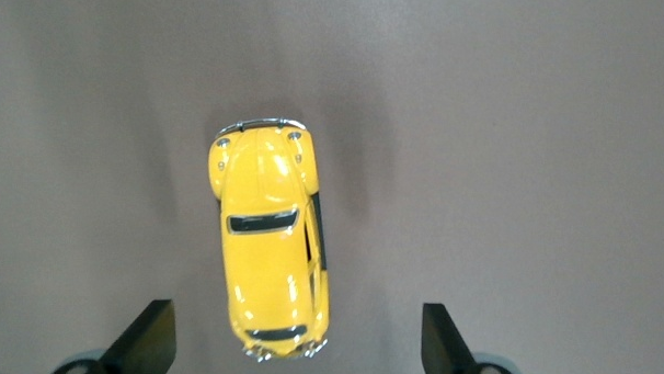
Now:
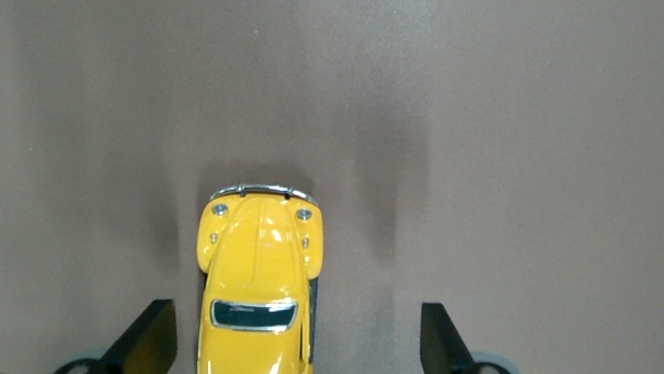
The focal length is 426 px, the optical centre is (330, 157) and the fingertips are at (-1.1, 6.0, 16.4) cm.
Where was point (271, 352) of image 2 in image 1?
[282, 251]
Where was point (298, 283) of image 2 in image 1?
[297, 192]
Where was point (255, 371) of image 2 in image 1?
[273, 269]
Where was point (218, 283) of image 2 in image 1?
[230, 202]
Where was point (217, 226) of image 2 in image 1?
[223, 156]
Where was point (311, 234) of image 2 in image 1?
[303, 151]
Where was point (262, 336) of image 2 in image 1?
[272, 237]
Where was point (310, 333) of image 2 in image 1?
[317, 239]
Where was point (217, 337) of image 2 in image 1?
[236, 244]
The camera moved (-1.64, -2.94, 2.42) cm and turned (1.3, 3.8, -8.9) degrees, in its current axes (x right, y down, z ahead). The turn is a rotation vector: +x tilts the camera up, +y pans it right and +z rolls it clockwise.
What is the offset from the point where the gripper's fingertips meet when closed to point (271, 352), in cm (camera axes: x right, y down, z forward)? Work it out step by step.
Same point in image 1: (282, 251)
Lens distortion: small
Without the rotation = (282, 251) rotated by (-1.3, -3.8, 8.9) degrees = (238, 251)
Shift in y = 251 - 352 = -101 px
Pixels from centre = 251 - 157 = 94 px
Depth = (focal length * move down - pixels from centre * move ahead) / shift = (426 * (-2.94) - 94 * 2.42) / (-101) = (-1252.44 - 227.48) / (-101) = -1479.92 / (-101) = 14.7 cm
Right of the camera = (x - centre x) * depth / focal length = (271 - 330) * 14.7 / 426 = -2.0 cm
Down from the camera = (y - centre y) * depth / focal length = (352 - 157) * 14.7 / 426 = 6.7 cm
Offset = (right, down, depth) - fingertips = (-2.0, 6.7, 14.7) - (-1.1, 6.0, 16.4) = (-0.9, 0.7, -1.7) cm
Between the fingers? yes
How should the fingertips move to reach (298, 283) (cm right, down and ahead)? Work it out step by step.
Same point in image 1: (297, 192)
Lens distortion: small
Without the rotation = (297, 192) rotated by (-1.3, -3.8, 8.9) degrees = (263, 194)
Shift in y = 194 - 283 = -89 px
Pixels from centre = 194 - 157 = 37 px
Depth = (focal length * move down - pixels from centre * move ahead) / shift = (426 * (-2.94) - 37 * 2.42) / (-89) = (-1252.44 - 89.54) / (-89) = -1341.98 / (-89) = 15.1 cm
Right of the camera = (x - centre x) * depth / focal length = (298 - 330) * 15.1 / 426 = -1.1 cm
Down from the camera = (y - centre y) * depth / focal length = (283 - 157) * 15.1 / 426 = 4.5 cm
Offset = (right, down, depth) - fingertips = (-1.1, 4.5, 15.1) - (-1.1, 6.0, 16.4) = (0.0, -1.5, -1.3) cm
Between the fingers? maybe
